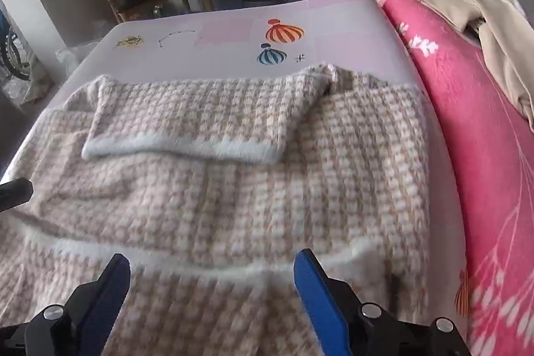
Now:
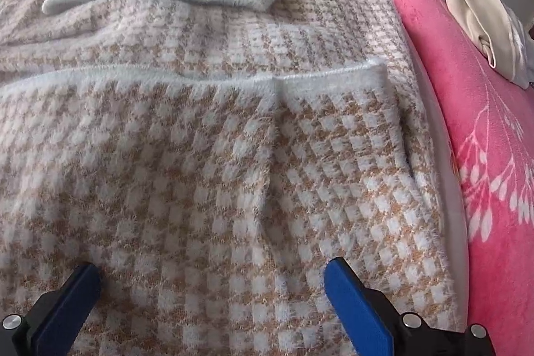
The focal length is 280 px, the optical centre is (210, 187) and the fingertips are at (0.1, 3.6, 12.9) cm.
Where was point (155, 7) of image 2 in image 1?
[171, 181]
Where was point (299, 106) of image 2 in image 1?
[287, 290]
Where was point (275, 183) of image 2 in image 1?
[264, 347]
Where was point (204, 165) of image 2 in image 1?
[210, 334]
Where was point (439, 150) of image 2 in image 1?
[442, 291]
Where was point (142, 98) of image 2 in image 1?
[162, 284]
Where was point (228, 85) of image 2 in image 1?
[226, 278]
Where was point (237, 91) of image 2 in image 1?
[233, 283]
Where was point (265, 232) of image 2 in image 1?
out of view
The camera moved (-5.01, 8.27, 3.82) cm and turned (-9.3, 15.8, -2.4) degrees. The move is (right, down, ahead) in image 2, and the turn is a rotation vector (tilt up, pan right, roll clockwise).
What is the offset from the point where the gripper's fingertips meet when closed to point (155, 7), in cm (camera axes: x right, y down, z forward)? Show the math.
Same point in image 1: (171, 181)
Lens distortion: too large to triangulate
Estimated depth ≈ 16.3 cm
Right of the camera ≈ -3.9 cm
Down from the camera ≈ -12.5 cm
Offset = (right, down, depth) - fingertips = (-3.9, -12.5, 16.3) - (0.1, 3.6, 12.9) = (-4.0, -16.1, 3.4) cm
Is that point where the fingertips would close? no
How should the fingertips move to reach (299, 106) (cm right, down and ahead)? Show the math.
Same point in image 1: (287, 290)
Lens distortion: too large to triangulate
Estimated depth ≈ 14.6 cm
Right of the camera ≈ 5.0 cm
Down from the camera ≈ -4.5 cm
Offset = (right, down, depth) - fingertips = (5.0, -4.5, 14.6) - (0.1, 3.6, 12.9) = (4.9, -8.1, 1.7) cm
Is that point where the fingertips would close? no
